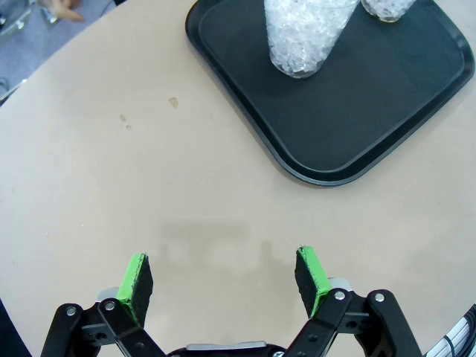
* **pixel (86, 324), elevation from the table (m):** 0.168
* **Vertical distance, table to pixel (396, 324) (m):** 0.168
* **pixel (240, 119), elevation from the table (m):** 0.000
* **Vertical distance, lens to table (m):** 0.253
